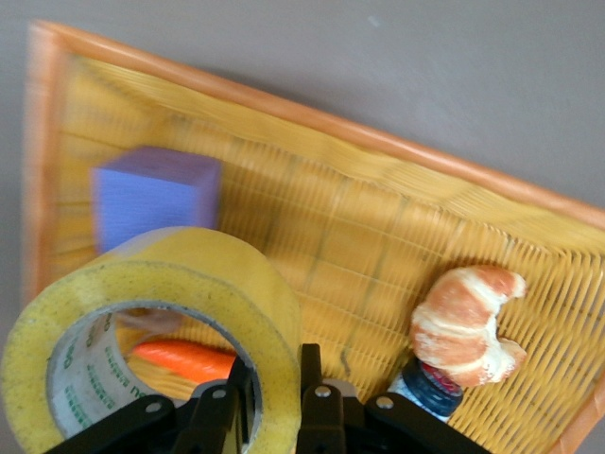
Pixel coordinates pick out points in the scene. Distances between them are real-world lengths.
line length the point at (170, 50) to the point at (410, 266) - 233 mm.
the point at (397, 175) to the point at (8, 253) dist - 331 mm.
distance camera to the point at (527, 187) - 194 mm.
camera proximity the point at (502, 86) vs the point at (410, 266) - The point at (502, 86).
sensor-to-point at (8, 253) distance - 314 mm.
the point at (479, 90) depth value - 243 mm.
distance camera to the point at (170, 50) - 249 mm.
